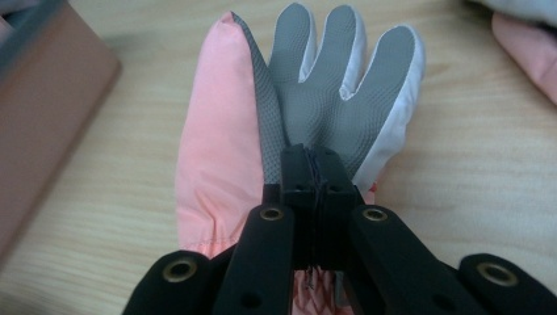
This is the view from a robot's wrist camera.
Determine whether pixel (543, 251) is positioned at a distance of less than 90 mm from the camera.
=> No.
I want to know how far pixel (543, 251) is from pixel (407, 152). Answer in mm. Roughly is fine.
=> Somewhere around 69 mm.
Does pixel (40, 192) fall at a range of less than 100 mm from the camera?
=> No.
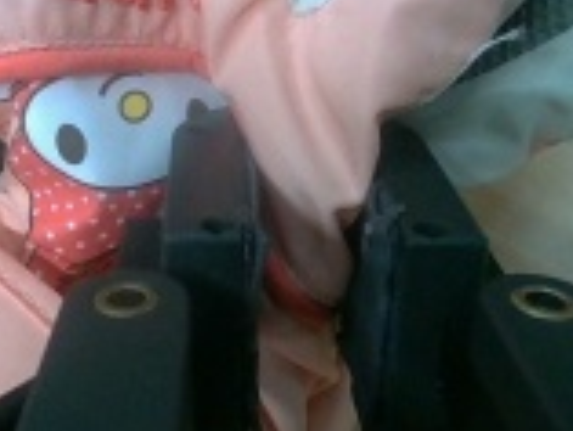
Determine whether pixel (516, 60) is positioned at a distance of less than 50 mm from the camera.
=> No.
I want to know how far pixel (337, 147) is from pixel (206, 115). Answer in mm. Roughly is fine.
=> Somewhere around 18 mm.
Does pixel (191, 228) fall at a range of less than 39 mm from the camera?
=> No.
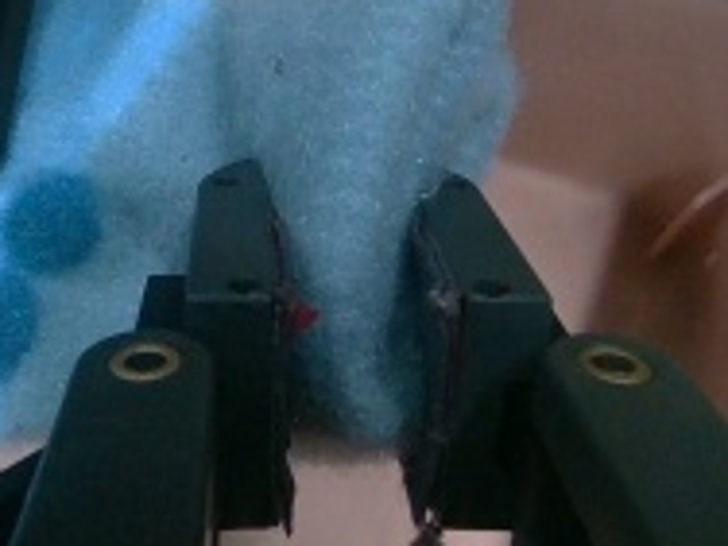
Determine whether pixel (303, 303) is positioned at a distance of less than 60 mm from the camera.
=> No.
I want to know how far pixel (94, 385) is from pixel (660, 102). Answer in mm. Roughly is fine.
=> Somewhere around 128 mm.
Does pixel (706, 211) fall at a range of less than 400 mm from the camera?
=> Yes.
